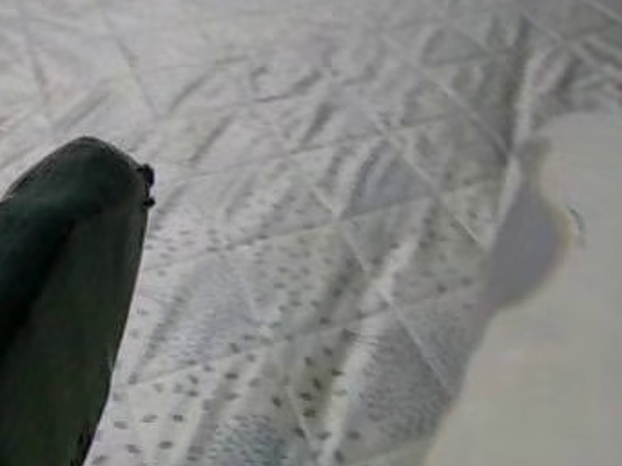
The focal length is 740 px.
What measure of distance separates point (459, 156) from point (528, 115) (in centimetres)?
10.6

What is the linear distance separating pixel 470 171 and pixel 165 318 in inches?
11.98

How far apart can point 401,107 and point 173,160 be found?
0.783 feet

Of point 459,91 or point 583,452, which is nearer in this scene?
point 583,452

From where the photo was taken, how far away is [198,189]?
2.169 feet

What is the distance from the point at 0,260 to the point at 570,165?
460mm

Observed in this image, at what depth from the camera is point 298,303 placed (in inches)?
22.15

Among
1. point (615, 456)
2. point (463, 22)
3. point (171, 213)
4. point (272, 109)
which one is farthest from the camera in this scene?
point (463, 22)

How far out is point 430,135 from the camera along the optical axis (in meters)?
0.719

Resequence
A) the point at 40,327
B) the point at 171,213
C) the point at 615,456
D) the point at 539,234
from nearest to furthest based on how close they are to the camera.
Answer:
the point at 40,327, the point at 615,456, the point at 539,234, the point at 171,213

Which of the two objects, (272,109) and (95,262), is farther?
(272,109)

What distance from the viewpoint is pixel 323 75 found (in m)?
0.800

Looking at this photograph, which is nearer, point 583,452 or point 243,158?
point 583,452

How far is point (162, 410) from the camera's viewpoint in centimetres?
49.8

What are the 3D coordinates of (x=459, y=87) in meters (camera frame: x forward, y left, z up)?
(0.778, -0.159, 0.156)

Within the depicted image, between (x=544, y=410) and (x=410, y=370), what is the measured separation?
191mm

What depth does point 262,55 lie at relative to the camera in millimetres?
836

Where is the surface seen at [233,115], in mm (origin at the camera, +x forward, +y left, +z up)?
(745, 80, 120)

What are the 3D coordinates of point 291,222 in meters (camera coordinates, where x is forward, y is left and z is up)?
(0.628, 0.017, 0.010)

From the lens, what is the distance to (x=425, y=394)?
50.8 centimetres

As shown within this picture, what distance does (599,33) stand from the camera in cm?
85.8

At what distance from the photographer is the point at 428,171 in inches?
26.62

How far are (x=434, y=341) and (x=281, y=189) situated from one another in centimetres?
20.3
